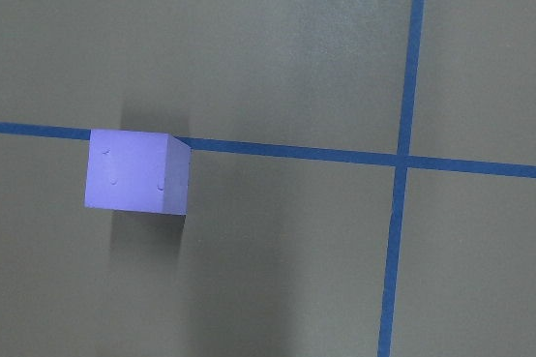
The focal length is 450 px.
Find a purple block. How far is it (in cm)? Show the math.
Pixel: (137, 170)
Opposite edges: (88, 167), (187, 175)
Size in the image = sqrt((187 - 88)^2 + (175 - 167)^2) = 99 px
Physical size: about 7.9 cm
Distance = focal length * physical size / size in the image = 450 * 7.9 / 99 = 35.9 cm
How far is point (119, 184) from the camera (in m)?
0.338
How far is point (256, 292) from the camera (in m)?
0.386
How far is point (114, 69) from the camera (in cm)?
40.4
